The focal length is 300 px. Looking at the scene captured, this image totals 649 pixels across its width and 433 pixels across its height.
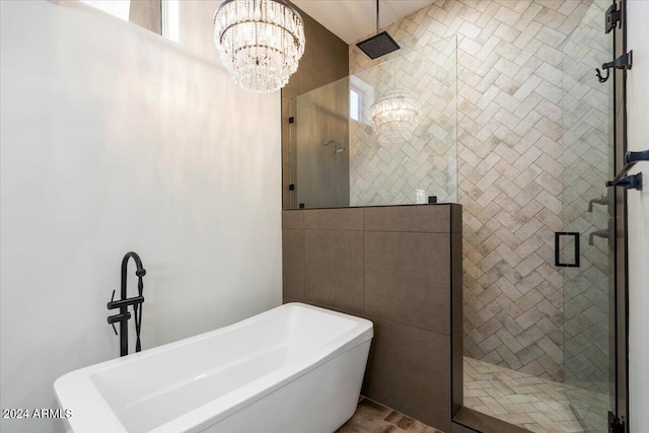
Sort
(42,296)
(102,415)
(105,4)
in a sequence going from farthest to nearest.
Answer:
(105,4), (42,296), (102,415)

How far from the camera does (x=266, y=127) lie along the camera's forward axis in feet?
8.73

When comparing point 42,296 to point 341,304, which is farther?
point 341,304

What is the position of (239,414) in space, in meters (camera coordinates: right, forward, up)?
(-0.33, 1.15, -0.76)

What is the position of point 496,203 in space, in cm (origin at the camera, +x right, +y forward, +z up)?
(148, 257, 11)

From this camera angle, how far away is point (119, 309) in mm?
1819

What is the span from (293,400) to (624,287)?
157cm

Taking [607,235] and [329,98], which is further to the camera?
[329,98]

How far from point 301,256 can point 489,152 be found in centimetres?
188

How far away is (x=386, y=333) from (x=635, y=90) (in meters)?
1.77

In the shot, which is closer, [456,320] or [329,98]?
[456,320]

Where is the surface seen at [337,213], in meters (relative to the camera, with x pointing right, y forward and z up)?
(0.10, 2.39, 0.02)

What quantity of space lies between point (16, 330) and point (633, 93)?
291 cm

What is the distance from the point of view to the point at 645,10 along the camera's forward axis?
993 millimetres

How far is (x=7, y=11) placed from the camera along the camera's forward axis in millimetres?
1448

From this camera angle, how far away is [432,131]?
2.03 meters

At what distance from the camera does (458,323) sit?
1.90 m

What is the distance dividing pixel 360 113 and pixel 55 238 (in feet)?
6.96

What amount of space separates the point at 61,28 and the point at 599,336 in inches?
132

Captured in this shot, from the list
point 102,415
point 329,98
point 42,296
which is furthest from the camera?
point 329,98

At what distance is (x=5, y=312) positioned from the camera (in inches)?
56.1

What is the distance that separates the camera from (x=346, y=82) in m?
2.52

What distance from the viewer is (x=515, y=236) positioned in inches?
98.0
